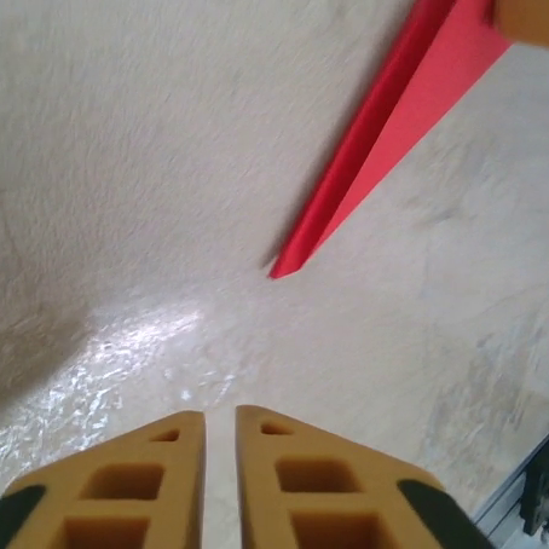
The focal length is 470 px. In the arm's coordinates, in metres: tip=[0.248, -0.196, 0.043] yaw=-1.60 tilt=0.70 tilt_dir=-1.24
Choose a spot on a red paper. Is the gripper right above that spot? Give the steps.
Red paper: at (448, 46)
Spot straight below the gripper: (139, 371)
Offset right in the image ≈ 0.112 m
Offset up in the image ≈ 0.087 m
Image right, in the arm's axes = (cos(yaw), sin(yaw)) = (cos(-1.60), sin(-1.60)) = (-0.029, -1.000)
Image up, in the arm's axes = (-sin(yaw), cos(yaw)) = (1.000, -0.029)
Move = offset right · image right + offset up · image up = 0.112 · (-0.029, -1.000) + 0.087 · (1.000, -0.029) = (0.084, -0.115) m
New position = tip + move = (0.248, -0.196) + (0.084, -0.115) = (0.332, -0.311) m
Length of the move = √(0.084² + (-0.115)²) = 0.142 m
Lined up (within 0.02 m)? 0.142 ≥ 0.02, so no
